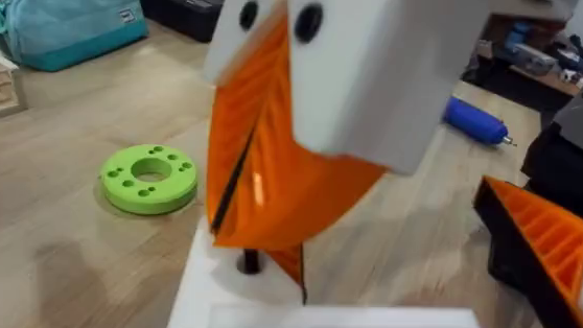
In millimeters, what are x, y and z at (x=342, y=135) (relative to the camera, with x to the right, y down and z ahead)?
(13, -7, 96)

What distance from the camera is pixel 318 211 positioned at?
116 mm

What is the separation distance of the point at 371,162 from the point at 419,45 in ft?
0.11

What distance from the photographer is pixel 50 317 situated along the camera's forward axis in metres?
0.27

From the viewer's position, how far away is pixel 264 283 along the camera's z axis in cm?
10.8

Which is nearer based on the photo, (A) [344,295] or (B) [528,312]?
(A) [344,295]

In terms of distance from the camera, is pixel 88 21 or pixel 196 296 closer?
pixel 196 296

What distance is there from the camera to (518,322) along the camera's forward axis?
356 millimetres

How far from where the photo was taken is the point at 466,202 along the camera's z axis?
494mm

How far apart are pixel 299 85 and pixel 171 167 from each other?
0.31 m

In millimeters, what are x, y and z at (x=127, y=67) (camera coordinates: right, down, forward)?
(-240, -141, 568)

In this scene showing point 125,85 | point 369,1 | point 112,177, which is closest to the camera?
point 369,1

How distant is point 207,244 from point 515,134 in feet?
2.45

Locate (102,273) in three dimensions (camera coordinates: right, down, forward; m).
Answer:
(-0.148, 0.086, 0.300)

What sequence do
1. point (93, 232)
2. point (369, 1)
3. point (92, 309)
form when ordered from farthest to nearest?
1. point (93, 232)
2. point (92, 309)
3. point (369, 1)

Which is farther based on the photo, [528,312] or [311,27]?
[528,312]

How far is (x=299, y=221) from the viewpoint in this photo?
0.389ft

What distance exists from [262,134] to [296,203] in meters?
0.03

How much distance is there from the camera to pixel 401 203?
46.3 cm

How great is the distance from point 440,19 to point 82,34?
22.21 inches

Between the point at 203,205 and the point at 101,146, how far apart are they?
0.14m

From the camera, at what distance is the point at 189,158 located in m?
0.44

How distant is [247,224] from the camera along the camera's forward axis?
0.13 m
